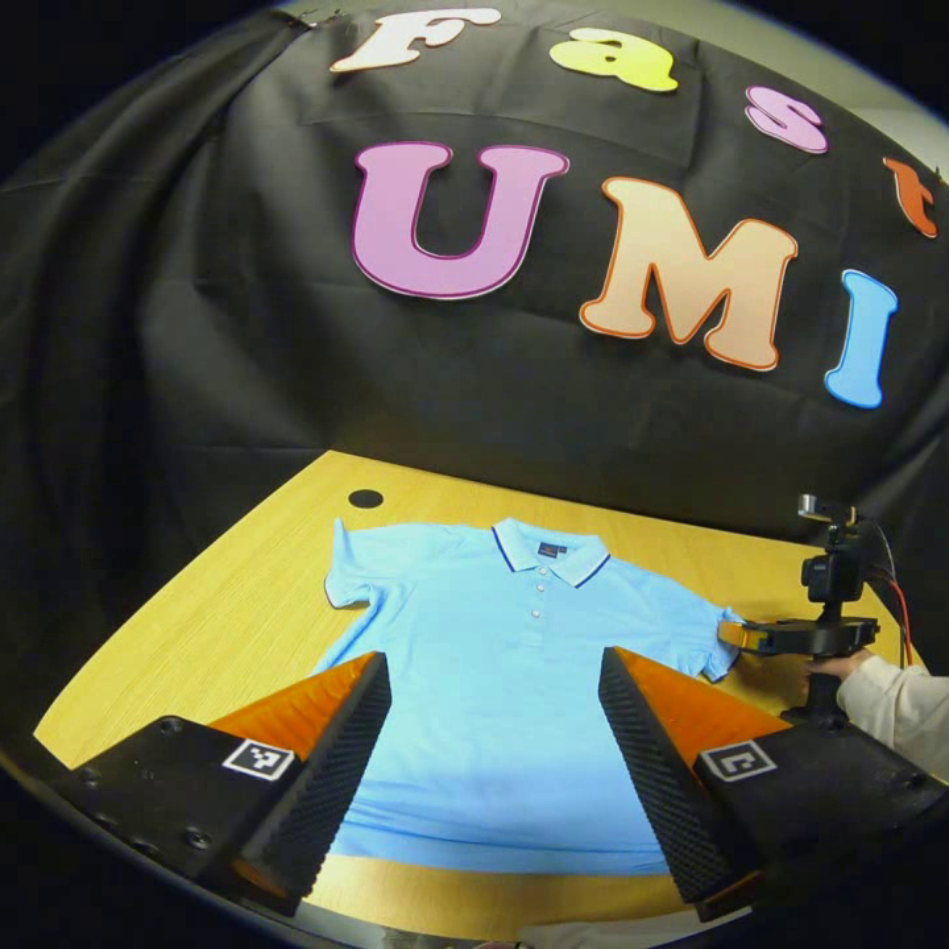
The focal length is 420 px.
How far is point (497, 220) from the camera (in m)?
0.478
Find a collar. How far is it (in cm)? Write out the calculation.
Pixel: (517, 535)
Opposite edges: (497, 543), (603, 565)
Apparent size = √((603 - 497)² + (565 - 543)²) = 108 px
Physical size ≈ 14.4 cm
Depth = focal length × physical size / apparent size = 420 × 14.4 / 108 = 56.0 cm
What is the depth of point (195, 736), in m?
0.063
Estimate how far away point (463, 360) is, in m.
0.590
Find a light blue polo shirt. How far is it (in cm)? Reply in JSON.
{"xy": [493, 792], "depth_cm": 24.3}
